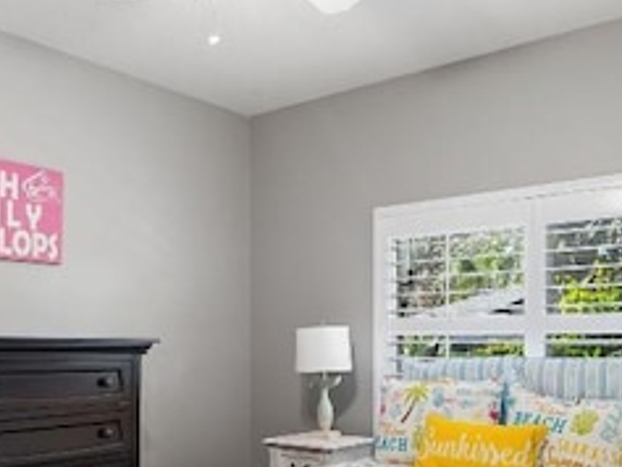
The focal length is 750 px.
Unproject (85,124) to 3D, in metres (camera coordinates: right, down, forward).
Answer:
(-1.10, -0.50, 4.00)

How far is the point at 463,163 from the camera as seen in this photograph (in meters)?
3.81

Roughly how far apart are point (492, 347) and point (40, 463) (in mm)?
2060

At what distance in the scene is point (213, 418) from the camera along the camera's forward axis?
171 inches

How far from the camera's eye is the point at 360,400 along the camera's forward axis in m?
4.09

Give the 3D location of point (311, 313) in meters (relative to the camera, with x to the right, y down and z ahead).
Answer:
(0.01, 0.48, 4.37)

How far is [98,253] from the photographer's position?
13.0 ft

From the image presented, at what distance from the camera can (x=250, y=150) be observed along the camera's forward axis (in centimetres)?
486

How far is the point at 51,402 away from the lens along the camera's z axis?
303cm

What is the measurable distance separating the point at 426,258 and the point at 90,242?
1699 mm

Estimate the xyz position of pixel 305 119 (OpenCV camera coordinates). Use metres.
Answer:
(-0.01, -0.63, 4.57)

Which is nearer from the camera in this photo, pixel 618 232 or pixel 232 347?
pixel 618 232

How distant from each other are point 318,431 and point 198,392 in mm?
746

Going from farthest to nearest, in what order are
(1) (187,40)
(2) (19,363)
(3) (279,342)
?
(3) (279,342) → (1) (187,40) → (2) (19,363)

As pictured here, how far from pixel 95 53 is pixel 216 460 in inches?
88.4

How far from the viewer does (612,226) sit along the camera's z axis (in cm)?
322

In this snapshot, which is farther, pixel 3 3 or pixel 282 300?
pixel 282 300

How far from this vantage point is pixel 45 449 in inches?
118

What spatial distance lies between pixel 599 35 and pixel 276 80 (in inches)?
65.9

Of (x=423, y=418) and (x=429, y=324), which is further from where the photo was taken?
(x=429, y=324)

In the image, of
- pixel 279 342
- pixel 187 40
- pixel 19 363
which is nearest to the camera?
pixel 19 363

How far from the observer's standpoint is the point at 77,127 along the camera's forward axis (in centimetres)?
397

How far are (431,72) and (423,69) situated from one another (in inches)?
1.8
